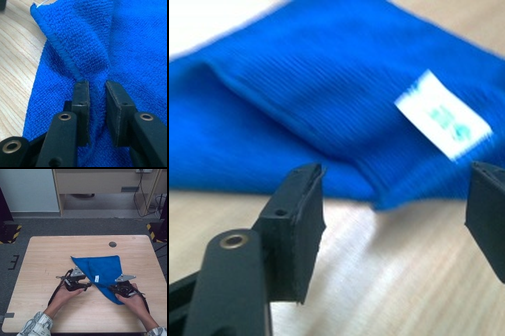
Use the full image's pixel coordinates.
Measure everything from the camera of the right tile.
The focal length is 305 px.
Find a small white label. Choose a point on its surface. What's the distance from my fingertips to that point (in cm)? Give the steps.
Where the fingertips would meet: at (389, 188), depth: about 11.4 cm
Small white label: at (443, 113), depth: about 16.1 cm
Ahead = object depth - fingertip depth = 16.1 - 11.4 = 4.7 cm
Right of the fingertips: about 3.3 cm
Down from the fingertips: about -3.6 cm
Straight-line distance = sqrt(ahead^2 + right^2 + down^2) = sqrt(4.7^2 + 3.3^2 + (-3.6)^2) = 6.8 cm
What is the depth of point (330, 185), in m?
0.152
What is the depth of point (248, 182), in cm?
14.6
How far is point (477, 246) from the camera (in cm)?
14.5
